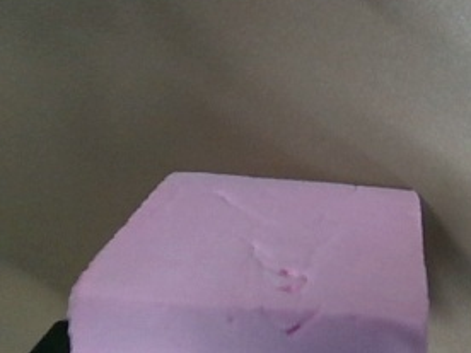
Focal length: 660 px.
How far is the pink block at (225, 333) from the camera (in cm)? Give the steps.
Real size: about 5.8 cm
Edges: (70, 333), (425, 333)
Size in pixels = 425 - 70 = 355 px
Distance = focal length * real size / size in pixels = 660 * 5.8 / 355 = 10.8 cm
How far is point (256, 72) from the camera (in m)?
0.16
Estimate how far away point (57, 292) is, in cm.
17.7
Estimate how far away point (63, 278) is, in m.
0.18
